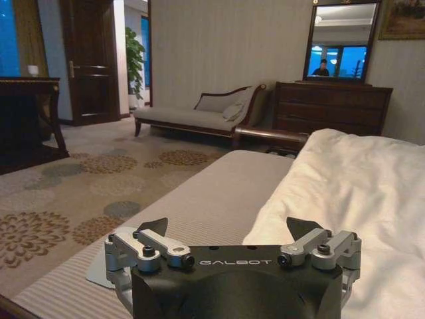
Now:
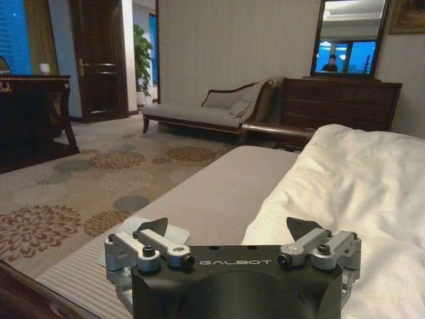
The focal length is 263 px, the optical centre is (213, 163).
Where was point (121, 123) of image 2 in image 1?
[112, 126]
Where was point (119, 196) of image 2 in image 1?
[109, 201]
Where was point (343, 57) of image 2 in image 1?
[334, 61]
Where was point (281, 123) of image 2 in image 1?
[274, 127]
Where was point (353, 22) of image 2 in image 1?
[344, 28]
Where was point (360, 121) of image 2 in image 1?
[351, 125]
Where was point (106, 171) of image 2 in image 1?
[97, 175]
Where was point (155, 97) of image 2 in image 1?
[147, 100]
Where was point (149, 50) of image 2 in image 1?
[141, 52]
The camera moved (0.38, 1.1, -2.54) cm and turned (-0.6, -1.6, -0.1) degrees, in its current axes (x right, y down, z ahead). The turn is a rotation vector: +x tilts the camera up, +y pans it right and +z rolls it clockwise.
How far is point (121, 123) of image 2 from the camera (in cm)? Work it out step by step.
Match in image 1: (112, 126)
Lens distortion: small
With the camera's turn undone = (112, 126) rotated by (0.6, 1.6, 0.1) degrees = (120, 123)
Parallax in x = 120 - 121 = -1 px, too small to triangulate
Estimated depth ≈ 419.5 cm
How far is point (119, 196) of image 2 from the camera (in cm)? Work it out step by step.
Match in image 1: (109, 201)
Lens distortion: small
With the camera's turn undone = (109, 201) rotated by (0.6, 1.6, 0.1) degrees = (117, 198)
Parallax in x = 117 - 119 = -2 px, too small to triangulate
Estimated depth ≈ 188.8 cm
